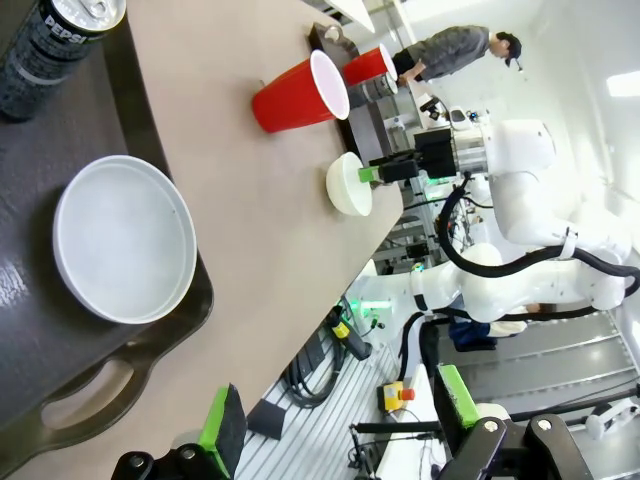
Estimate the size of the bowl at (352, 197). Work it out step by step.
Real size ≈ 10.6 cm
Edges: (338, 158), (358, 215)
Apparent size = sqrt((358 - 338)^2 + (215 - 158)^2) = 60 px
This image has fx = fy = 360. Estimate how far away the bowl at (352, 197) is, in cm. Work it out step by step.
Distance = focal length * real size / apparent size = 360 * 10.6 / 60 = 63.6 cm
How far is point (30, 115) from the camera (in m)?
0.193
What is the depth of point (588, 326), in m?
3.332
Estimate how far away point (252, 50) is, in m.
0.510
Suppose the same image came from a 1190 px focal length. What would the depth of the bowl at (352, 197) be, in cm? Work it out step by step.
Distance = focal length * real size / apparent size = 1190 * 10.6 / 60 = 210.2 cm
